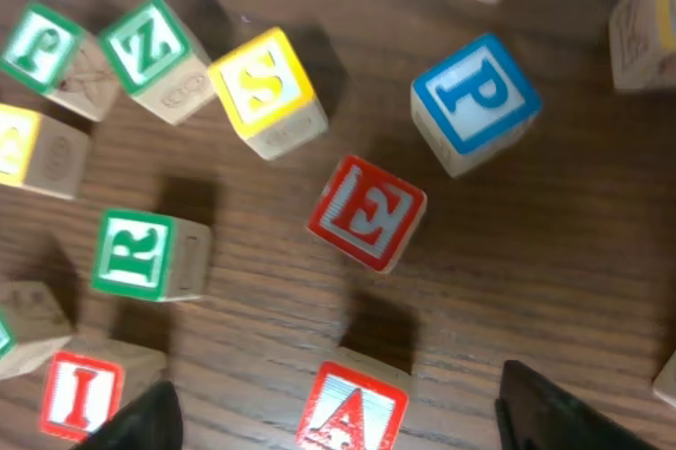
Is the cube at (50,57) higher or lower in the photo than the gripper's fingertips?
higher
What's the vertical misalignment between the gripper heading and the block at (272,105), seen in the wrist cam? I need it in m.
up 0.051 metres
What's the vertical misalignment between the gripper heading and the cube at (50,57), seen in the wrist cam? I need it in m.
up 0.066 metres
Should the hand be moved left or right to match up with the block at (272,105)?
left
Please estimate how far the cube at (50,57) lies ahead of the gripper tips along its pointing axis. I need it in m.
0.114 metres
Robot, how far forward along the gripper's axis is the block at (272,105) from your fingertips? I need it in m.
0.088 metres
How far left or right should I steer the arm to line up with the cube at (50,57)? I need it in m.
left 0.107 metres
